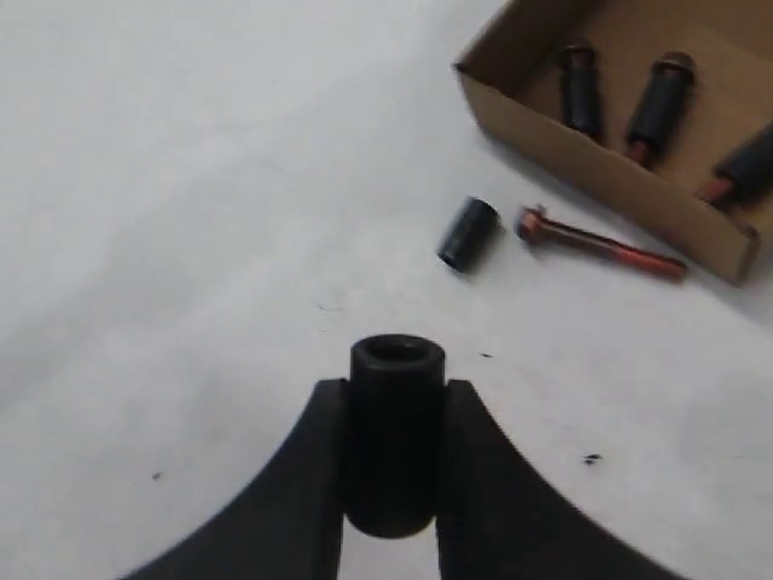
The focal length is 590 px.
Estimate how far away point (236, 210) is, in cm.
37.4
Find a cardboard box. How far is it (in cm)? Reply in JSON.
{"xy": [509, 71], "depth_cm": 31.2}
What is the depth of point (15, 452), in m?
0.355
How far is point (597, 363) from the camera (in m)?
0.253
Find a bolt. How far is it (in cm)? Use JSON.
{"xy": [535, 228], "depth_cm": 27.9}
